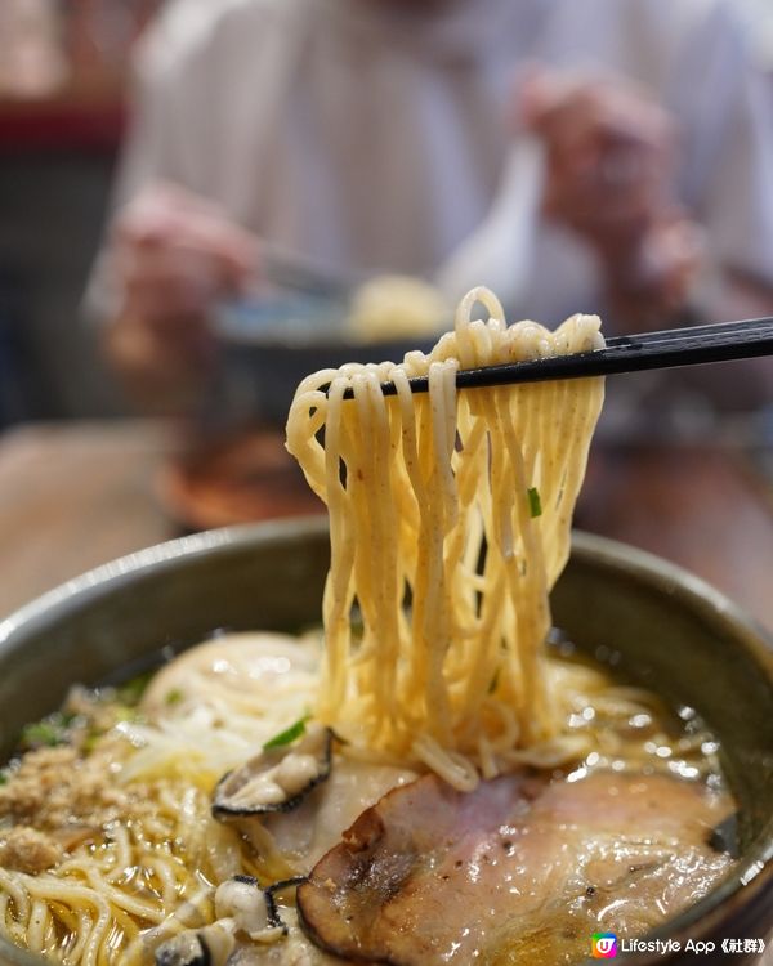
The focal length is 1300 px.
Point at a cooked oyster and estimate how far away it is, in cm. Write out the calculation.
Location: (276, 777)
Opposite edges: (213, 814), (331, 745)
Span in pixels = sqrt((331 - 213)^2 + (814 - 745)^2) = 137 px
Real span: about 3.3 cm
Depth = focal length * real span / span in pixels = 1300 * 3.3 / 137 = 31.3 cm
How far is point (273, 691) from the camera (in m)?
0.35
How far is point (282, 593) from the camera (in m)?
0.37
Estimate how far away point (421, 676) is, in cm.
32.2
